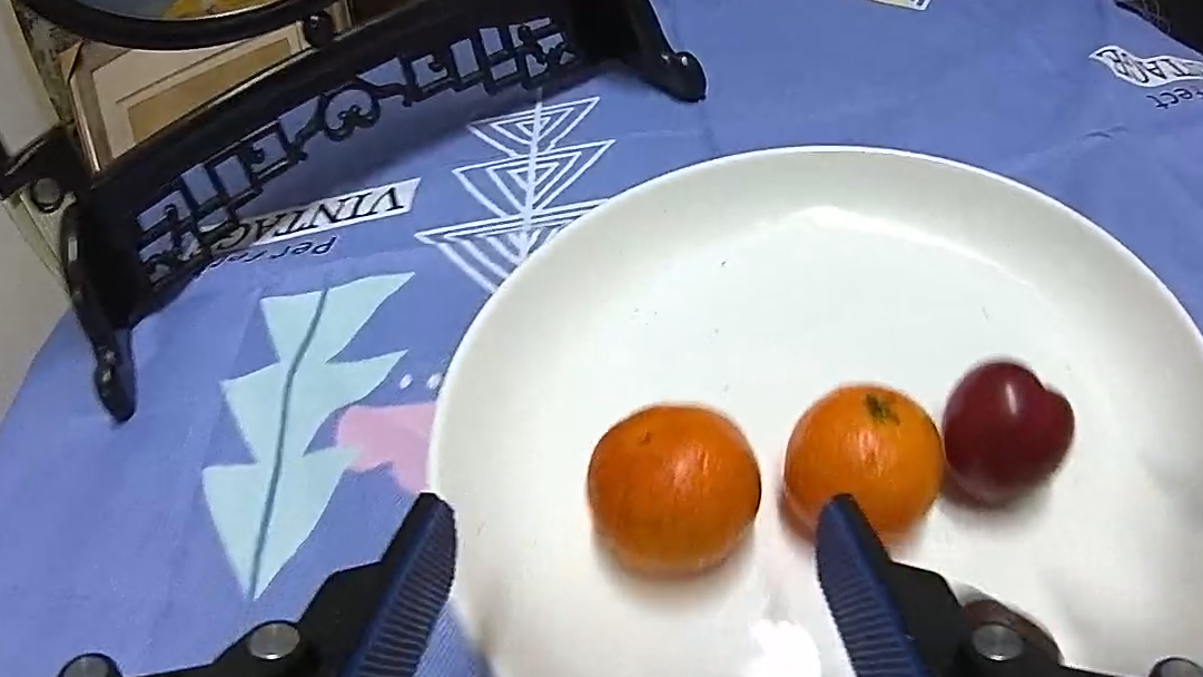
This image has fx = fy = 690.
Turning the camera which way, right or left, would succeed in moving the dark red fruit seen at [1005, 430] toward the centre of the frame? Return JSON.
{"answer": "right"}
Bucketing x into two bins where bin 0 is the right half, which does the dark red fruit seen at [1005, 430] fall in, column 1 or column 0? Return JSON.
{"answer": "column 0"}
